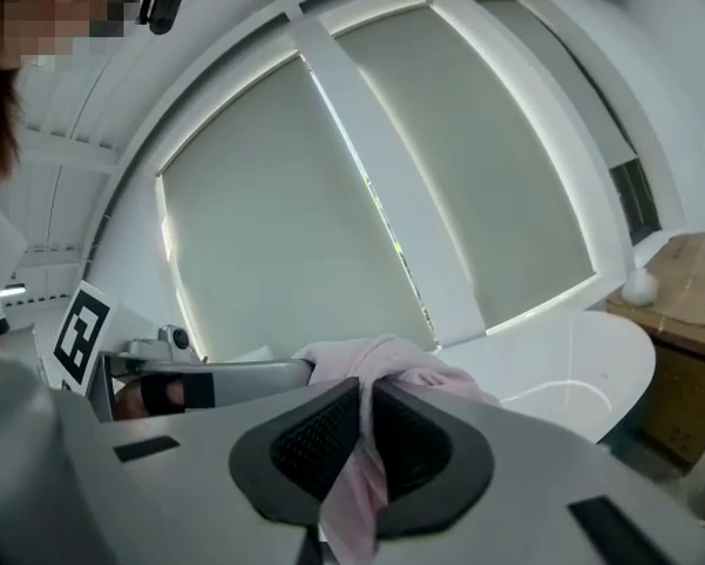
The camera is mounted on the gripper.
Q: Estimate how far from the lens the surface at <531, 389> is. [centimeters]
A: 61.0 cm
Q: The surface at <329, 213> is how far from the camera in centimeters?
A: 103.6 cm
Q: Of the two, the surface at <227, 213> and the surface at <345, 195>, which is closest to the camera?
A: The surface at <345, 195>
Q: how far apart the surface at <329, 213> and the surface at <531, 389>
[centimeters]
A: 122.1 cm
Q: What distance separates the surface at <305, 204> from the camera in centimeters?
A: 106.0 cm
